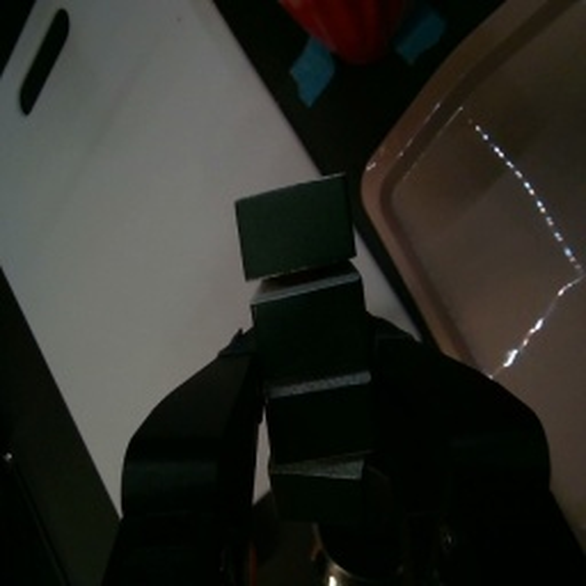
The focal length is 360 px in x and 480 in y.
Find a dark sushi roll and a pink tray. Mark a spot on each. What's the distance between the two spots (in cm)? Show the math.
Dark sushi roll: at (298, 236), depth ≈ 11.1 cm
Pink tray: at (491, 209), depth ≈ 20.6 cm
Offset in the image plane ≈ 11.5 cm
Depth offset = 20.6 - 11.1 = 9.5 cm
Straight-line distance = sqrt(offset in the image plane^2 + depth offset^2) = sqrt(11.5^2 + 9.5^2) = 14.9 cm
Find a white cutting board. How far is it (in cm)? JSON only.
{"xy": [138, 232], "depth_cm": 29.6}
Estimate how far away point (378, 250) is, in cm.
22.8
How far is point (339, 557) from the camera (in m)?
0.187
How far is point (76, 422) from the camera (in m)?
0.331
